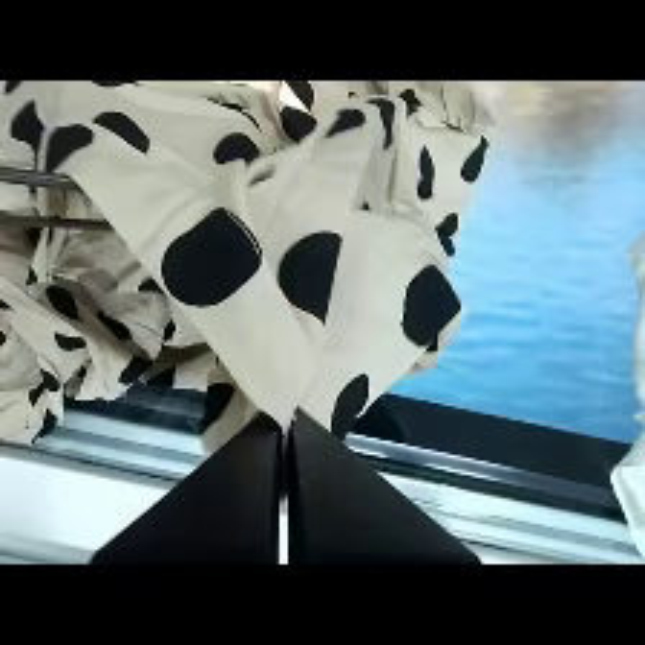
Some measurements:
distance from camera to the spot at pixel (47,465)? 51.4cm
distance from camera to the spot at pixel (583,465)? 49.4cm
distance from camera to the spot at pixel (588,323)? 46.6cm
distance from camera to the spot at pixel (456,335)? 47.3cm
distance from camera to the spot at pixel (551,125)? 43.7cm
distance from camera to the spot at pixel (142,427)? 50.2cm
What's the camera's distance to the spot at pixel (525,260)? 45.8cm
